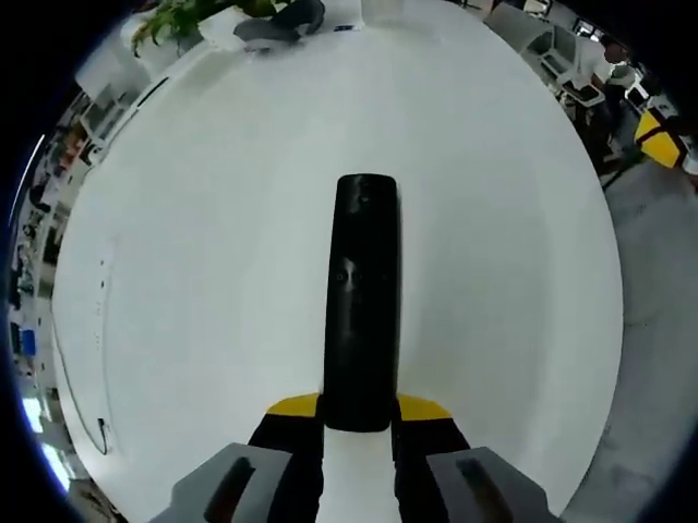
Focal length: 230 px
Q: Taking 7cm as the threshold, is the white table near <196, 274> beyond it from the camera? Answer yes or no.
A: Yes.
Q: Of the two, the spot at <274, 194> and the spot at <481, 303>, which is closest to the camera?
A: The nearer one is the spot at <481, 303>.
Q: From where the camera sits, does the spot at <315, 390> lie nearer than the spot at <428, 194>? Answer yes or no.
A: Yes.
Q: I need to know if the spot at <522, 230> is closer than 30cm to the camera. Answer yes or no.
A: Yes.
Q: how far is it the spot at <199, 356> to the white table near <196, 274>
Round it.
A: Estimated: 6cm.
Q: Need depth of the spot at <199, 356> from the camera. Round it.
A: It's about 14cm away.
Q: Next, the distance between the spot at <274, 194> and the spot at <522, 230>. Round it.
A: Around 19cm.
